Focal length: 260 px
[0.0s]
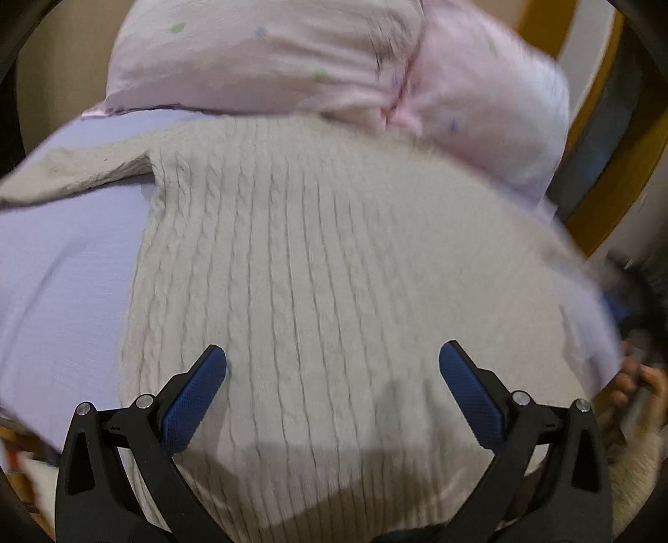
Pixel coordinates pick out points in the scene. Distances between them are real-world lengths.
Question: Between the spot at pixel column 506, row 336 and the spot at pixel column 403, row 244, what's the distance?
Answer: 4.8 in

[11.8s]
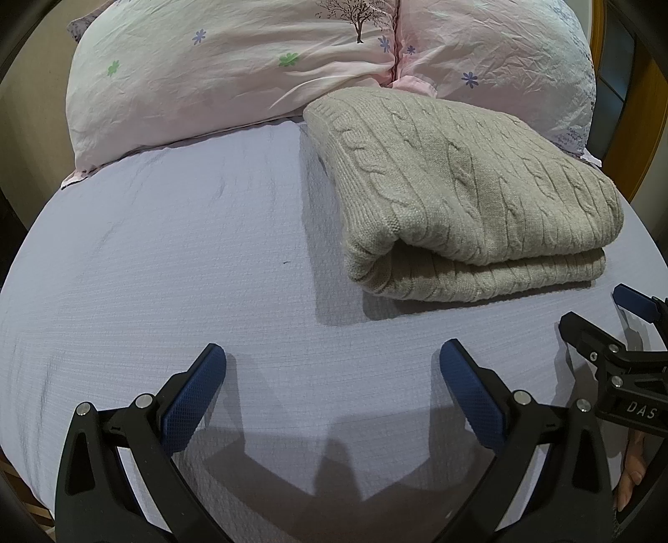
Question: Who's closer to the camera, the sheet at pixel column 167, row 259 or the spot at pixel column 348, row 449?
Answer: the spot at pixel column 348, row 449

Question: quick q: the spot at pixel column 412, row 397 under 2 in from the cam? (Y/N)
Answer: N

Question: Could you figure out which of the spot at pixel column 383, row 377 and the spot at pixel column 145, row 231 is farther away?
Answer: the spot at pixel column 145, row 231

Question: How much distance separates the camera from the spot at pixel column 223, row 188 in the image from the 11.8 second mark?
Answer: 7.4 in

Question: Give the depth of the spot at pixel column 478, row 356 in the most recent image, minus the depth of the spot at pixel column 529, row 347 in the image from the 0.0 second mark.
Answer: -2.8 in

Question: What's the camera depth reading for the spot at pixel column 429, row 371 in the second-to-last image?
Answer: 5.6 in

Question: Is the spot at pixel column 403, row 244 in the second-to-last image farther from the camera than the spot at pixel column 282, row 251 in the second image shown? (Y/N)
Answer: Y

